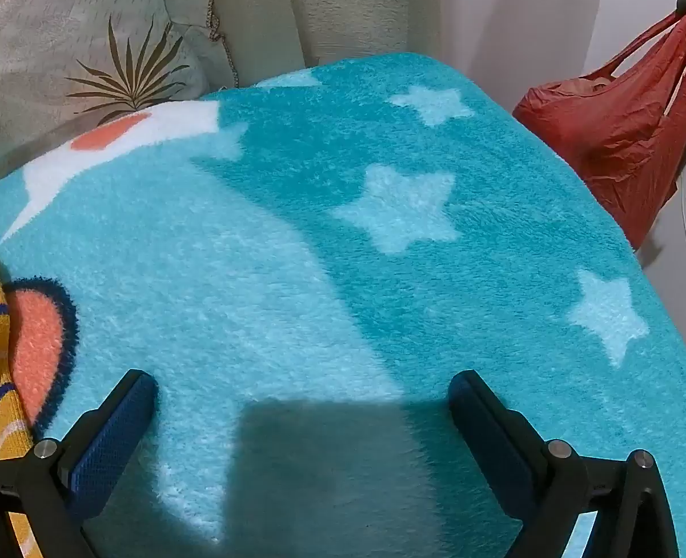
What is the distance between the camera and the surface at (475, 184)? Use a full sentence. As far as I can tell, the surface at (475, 184) is 6.4 inches from the camera.
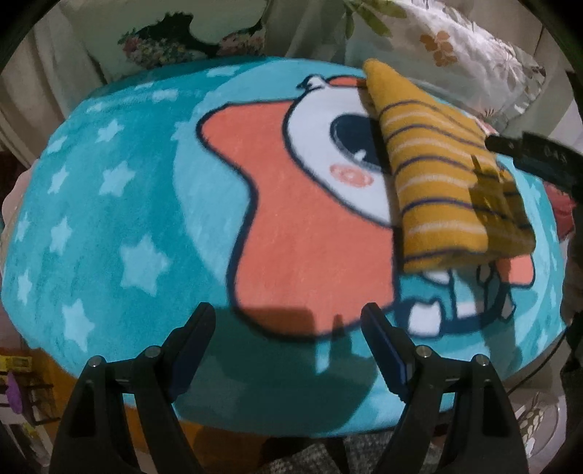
What is the distance between the camera and the surface at (230, 75)? Use a full sentence. As far as I can tell, the surface at (230, 75) is 10.5 inches from the camera.
